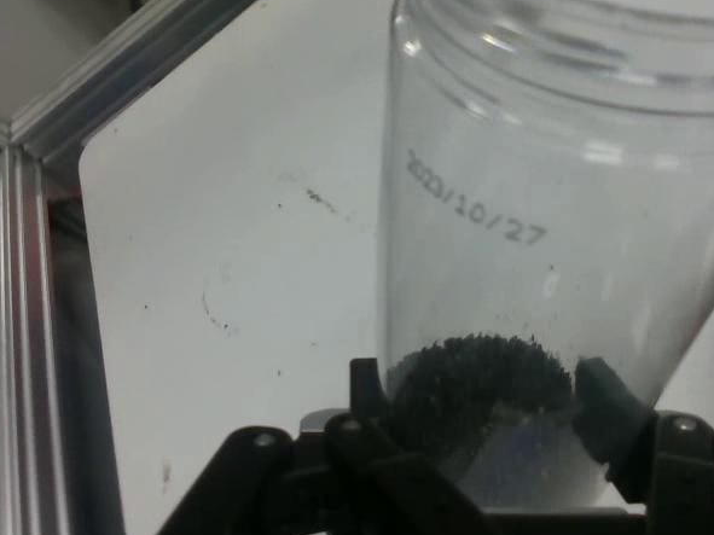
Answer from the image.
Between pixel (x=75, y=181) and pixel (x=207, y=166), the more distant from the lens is pixel (x=75, y=181).
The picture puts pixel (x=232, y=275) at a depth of 55 cm.
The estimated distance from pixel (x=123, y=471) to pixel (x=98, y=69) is 59 cm.
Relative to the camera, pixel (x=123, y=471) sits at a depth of 52 cm.
